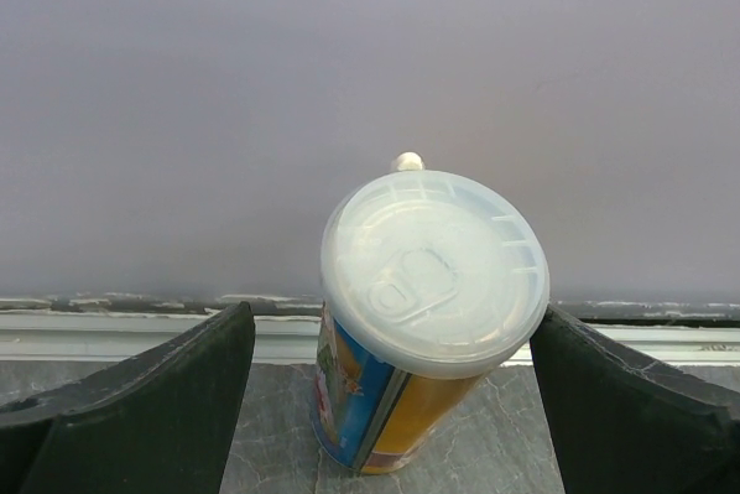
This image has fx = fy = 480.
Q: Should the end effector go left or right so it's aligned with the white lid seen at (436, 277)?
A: Right
